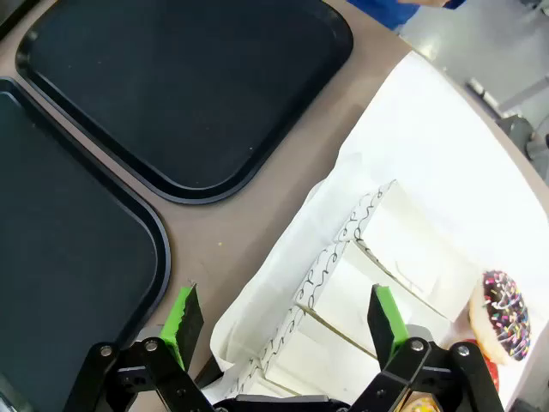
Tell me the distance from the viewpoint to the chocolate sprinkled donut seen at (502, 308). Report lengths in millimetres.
220 millimetres, roughly.
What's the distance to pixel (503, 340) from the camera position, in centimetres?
The camera is 21.1 centimetres from pixel (503, 340).
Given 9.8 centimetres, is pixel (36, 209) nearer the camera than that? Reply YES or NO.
NO
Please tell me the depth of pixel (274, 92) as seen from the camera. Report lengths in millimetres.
I'd estimate 279 millimetres.
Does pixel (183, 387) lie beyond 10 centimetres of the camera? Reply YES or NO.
NO
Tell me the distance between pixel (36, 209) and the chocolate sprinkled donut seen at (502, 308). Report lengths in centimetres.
Looks like 43.8 centimetres.
